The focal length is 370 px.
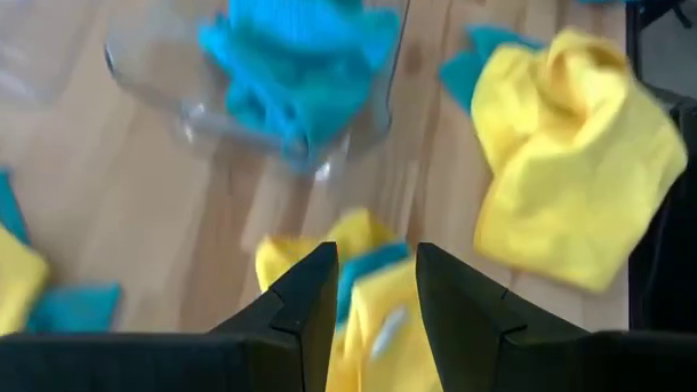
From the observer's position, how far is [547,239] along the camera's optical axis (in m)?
0.322

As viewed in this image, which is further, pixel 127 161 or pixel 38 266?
pixel 127 161

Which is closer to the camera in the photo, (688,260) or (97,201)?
(97,201)

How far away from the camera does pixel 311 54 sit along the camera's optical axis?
0.283m

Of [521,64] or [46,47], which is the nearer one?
[46,47]

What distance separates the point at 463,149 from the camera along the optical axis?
357mm

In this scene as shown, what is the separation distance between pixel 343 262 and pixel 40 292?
205 mm

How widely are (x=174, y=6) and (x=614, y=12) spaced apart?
0.508m

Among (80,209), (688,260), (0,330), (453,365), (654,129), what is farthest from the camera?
(688,260)

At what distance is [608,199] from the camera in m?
0.313

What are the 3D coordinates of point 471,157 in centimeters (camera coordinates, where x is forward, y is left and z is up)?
(35.7, -11.8, 3.7)

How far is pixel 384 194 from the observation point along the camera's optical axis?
0.327 meters

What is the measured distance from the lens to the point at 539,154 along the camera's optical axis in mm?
311

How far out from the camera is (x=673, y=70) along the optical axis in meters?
1.446

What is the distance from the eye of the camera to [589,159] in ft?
0.988

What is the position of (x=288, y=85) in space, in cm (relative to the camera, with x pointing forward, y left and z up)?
(27.3, 4.4, 8.2)

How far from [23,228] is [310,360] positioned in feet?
0.981

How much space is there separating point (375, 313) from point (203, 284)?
134 mm

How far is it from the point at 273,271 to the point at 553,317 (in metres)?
0.225

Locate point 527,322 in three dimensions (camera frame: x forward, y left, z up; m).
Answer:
(0.062, -0.030, -0.021)

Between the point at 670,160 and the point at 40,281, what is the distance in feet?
1.627

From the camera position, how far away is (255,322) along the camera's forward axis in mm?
61

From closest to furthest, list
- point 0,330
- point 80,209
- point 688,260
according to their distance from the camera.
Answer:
point 0,330, point 80,209, point 688,260
